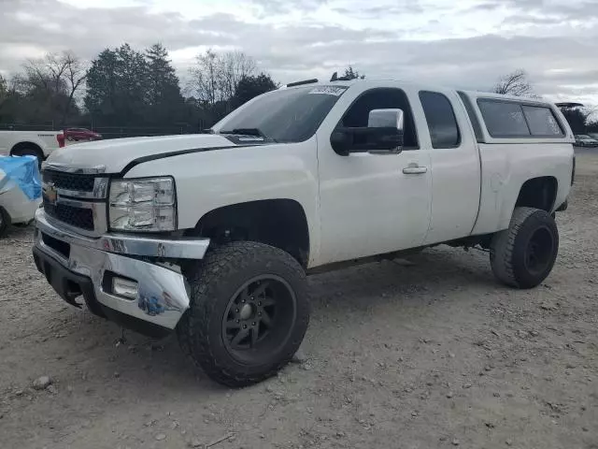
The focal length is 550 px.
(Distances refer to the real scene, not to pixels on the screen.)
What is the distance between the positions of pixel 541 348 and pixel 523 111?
108 inches

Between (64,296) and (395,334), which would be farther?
(395,334)

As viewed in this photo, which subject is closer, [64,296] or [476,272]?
[64,296]

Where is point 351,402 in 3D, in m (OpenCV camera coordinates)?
(0.32, 1.07, 3.30)

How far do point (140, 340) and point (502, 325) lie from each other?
294 cm

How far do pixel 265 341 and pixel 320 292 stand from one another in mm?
1886

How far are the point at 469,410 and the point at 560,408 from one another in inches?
21.4

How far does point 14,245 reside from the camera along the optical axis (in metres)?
7.27

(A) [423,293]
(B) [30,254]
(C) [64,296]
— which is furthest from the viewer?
(B) [30,254]

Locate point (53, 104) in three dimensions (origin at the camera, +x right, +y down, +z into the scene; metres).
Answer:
(-22.24, -10.89, 49.66)

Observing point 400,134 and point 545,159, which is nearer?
point 400,134

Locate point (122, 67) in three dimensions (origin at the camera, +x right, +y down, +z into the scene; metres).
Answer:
(-16.01, -14.23, 49.78)

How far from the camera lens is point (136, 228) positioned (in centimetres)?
311

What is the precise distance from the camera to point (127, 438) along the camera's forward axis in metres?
2.89

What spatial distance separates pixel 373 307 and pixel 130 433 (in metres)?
2.64

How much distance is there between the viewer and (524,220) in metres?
5.45

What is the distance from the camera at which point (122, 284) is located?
3143mm

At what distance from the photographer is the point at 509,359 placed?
154 inches

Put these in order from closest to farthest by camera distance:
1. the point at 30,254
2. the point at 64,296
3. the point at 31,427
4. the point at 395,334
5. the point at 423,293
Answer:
1. the point at 31,427
2. the point at 64,296
3. the point at 395,334
4. the point at 423,293
5. the point at 30,254

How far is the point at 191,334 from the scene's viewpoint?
3.17 metres

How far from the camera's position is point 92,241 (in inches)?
127

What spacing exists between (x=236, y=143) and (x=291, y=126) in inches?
22.7

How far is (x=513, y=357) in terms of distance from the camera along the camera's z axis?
395 centimetres
